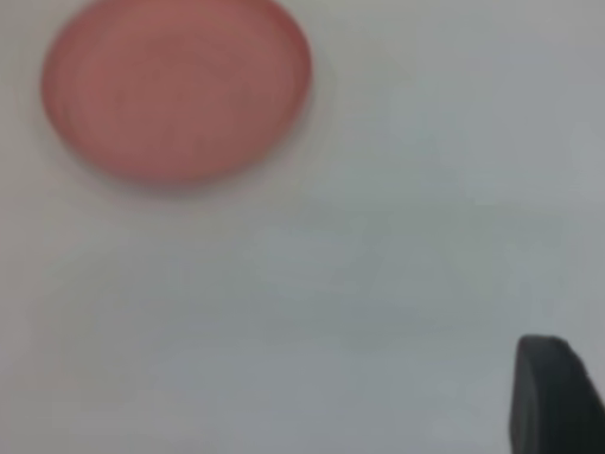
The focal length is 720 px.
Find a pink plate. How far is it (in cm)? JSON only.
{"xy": [176, 81], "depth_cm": 57.4}
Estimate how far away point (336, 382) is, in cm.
45.2
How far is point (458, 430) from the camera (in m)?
0.438
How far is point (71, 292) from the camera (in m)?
0.479
